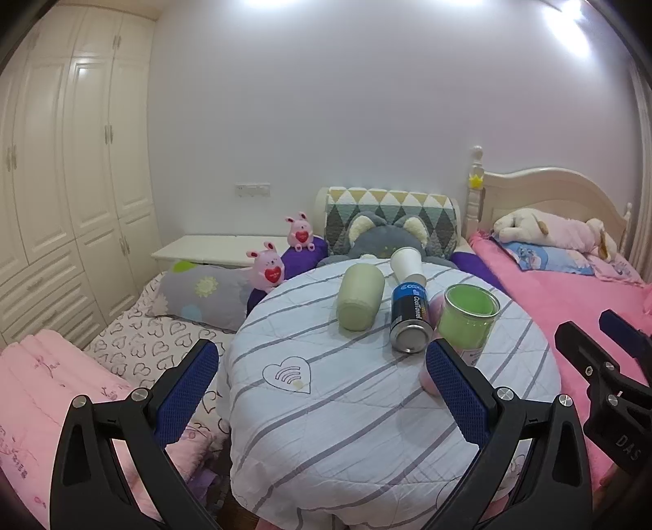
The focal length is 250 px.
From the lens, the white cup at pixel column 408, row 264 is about 48.6 cm away.
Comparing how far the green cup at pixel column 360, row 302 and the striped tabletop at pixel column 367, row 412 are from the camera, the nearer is the striped tabletop.
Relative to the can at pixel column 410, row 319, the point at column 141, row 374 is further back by 40.7 cm.
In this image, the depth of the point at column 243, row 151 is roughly 135.3 cm.
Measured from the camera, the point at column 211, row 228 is 164.5 cm away.
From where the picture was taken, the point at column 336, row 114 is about 115.3 cm away.
